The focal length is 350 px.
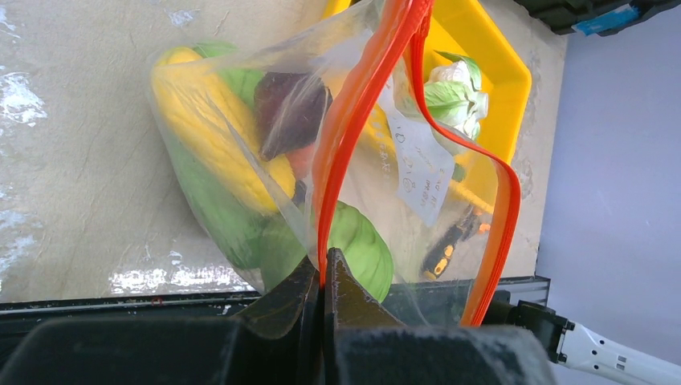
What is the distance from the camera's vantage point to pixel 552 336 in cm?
49.8

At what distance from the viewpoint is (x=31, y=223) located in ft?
0.837

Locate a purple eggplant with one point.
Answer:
(289, 108)

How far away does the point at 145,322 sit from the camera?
3.2 cm

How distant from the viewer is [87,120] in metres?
0.270

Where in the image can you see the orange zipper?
(361, 104)

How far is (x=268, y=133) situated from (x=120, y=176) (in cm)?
15.6

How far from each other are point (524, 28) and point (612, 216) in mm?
431

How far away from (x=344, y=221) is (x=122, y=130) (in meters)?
0.209

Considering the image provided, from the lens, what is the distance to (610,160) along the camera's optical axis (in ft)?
2.423

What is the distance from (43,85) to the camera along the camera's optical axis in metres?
0.253

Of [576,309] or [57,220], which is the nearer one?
[57,220]

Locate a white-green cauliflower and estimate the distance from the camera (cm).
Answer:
(455,87), 41.7 cm

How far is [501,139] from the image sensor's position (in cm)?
55.9

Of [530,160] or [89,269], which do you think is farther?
[530,160]

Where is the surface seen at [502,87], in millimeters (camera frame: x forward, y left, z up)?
(589, -269, 183)

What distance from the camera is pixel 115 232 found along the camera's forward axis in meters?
0.288

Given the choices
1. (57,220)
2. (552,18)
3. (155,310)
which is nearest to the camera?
(57,220)

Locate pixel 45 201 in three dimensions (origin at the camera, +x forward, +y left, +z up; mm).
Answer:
(259, 227, -6)

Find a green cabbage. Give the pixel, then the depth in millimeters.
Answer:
(364, 248), 223 millimeters

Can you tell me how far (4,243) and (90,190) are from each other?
0.206ft
